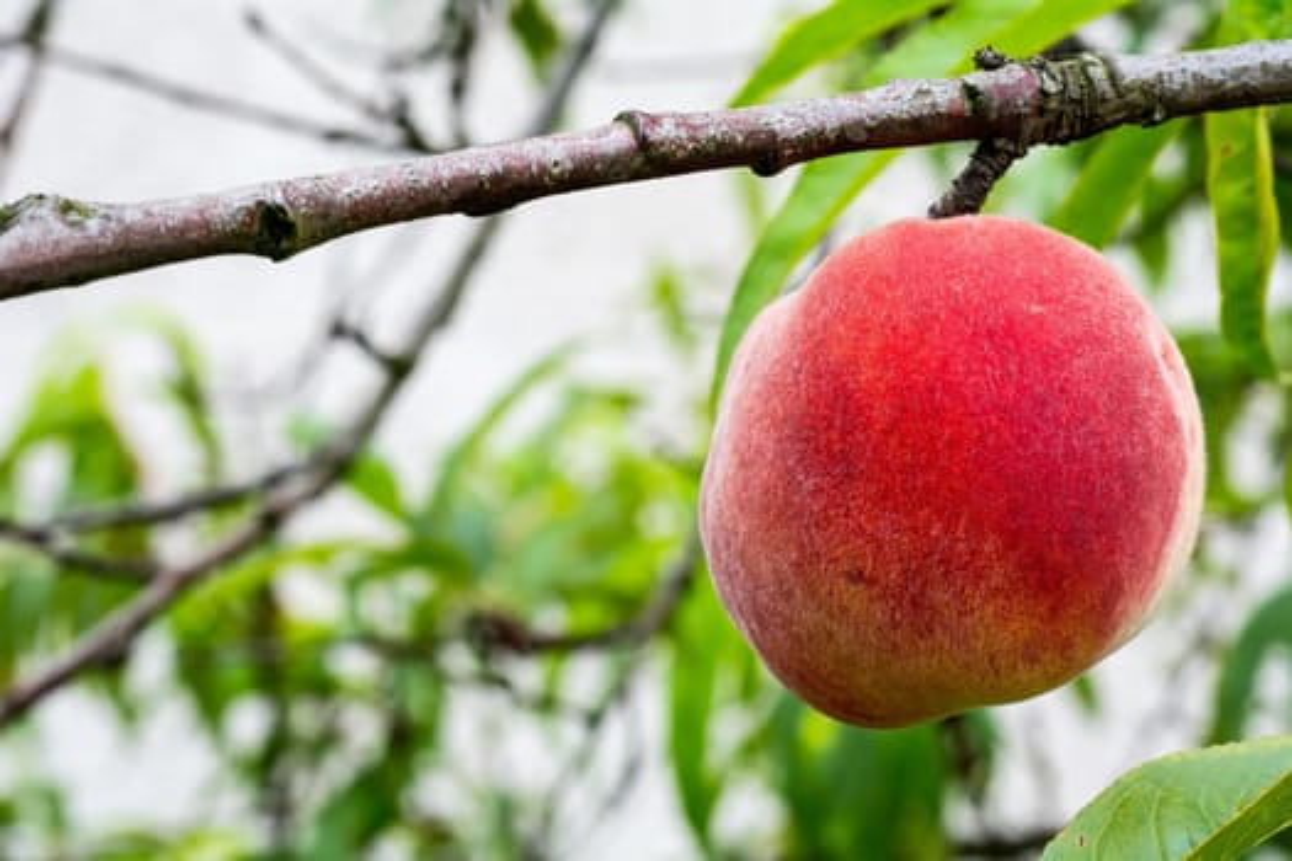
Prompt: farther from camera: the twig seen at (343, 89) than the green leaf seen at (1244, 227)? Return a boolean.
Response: true

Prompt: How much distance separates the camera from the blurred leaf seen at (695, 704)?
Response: roughly 65.3 centimetres

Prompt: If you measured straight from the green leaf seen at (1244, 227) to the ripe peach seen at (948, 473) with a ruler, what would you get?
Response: roughly 9.1 centimetres

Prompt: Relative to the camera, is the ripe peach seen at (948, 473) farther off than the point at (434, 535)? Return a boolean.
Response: false

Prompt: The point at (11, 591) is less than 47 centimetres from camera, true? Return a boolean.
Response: false

